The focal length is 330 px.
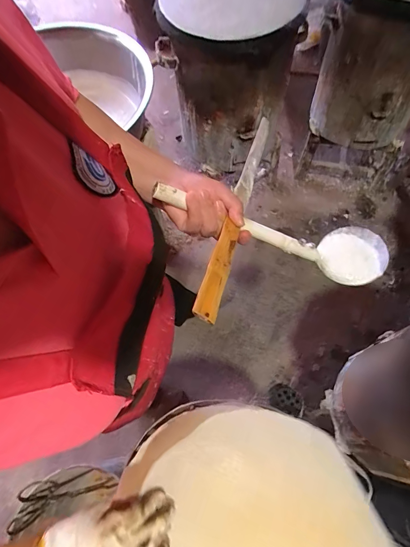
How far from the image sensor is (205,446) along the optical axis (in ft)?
1.524

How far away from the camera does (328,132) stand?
1334 mm

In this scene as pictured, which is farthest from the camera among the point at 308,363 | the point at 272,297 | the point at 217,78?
the point at 272,297

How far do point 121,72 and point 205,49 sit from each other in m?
0.332

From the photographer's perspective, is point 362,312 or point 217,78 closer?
point 217,78

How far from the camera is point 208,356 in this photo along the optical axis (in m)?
1.297

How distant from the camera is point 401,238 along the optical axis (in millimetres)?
1609

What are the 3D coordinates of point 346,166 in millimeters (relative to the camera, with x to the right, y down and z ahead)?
(631, -479, 1484)

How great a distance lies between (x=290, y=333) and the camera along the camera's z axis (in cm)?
131.0

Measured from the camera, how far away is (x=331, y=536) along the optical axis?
446 mm

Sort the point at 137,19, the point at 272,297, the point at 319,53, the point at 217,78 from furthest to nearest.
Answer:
1. the point at 137,19
2. the point at 319,53
3. the point at 272,297
4. the point at 217,78

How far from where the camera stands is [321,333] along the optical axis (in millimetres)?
1302

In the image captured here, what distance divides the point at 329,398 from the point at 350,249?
0.587 meters

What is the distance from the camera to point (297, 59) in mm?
2451

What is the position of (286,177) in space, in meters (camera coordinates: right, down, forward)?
(0.380, -0.447, 1.549)

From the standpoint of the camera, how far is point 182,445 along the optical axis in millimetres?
464

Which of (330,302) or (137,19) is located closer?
(330,302)

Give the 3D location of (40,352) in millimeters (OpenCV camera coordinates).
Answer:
(-124, 60, 250)

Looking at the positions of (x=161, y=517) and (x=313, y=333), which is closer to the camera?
(x=161, y=517)

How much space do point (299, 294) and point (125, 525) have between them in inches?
44.16

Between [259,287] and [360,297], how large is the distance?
16.23 inches

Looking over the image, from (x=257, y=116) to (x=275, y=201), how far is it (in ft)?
1.931

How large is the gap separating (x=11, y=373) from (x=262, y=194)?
1546mm
